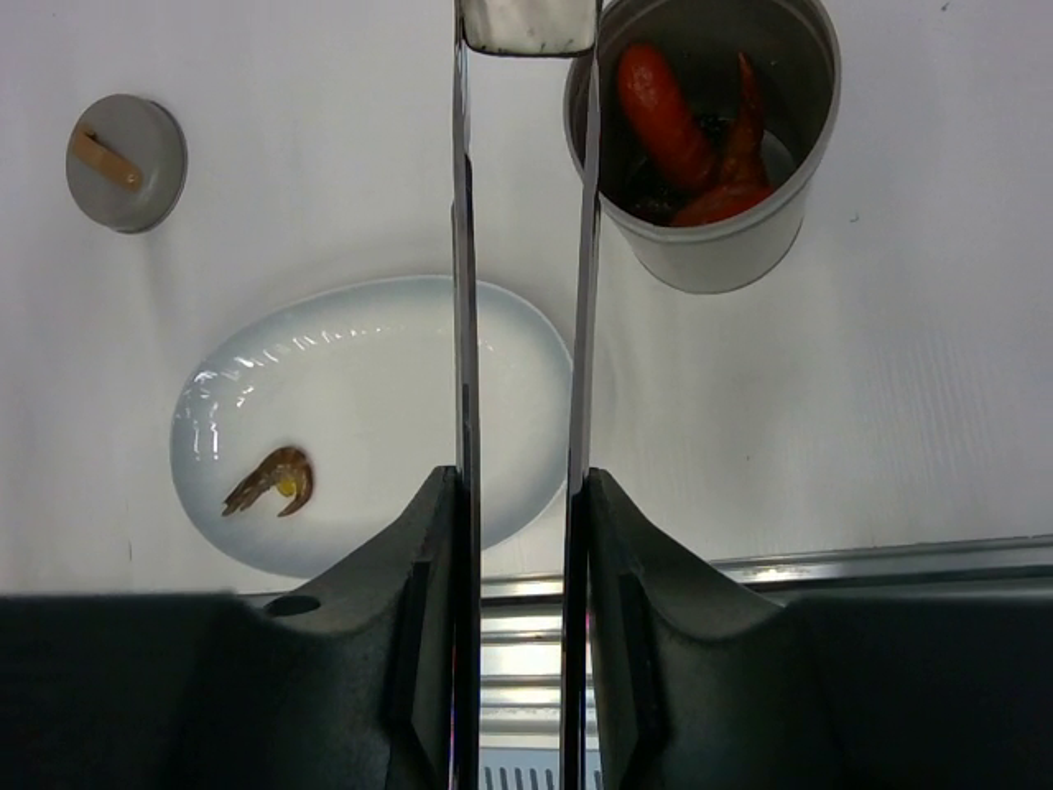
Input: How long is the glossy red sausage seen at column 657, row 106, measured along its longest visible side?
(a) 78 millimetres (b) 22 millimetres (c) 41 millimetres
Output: (a) 78 millimetres
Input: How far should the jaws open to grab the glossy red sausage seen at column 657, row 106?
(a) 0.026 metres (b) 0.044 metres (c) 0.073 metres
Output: (a) 0.026 metres
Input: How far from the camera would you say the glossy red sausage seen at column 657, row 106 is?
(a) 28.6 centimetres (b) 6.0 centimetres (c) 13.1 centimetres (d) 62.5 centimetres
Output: (a) 28.6 centimetres
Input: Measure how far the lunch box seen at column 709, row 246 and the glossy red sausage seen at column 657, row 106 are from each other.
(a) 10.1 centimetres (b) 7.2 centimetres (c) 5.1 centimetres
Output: (b) 7.2 centimetres
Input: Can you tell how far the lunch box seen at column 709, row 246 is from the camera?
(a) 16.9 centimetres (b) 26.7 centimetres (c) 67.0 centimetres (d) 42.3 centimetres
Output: (b) 26.7 centimetres
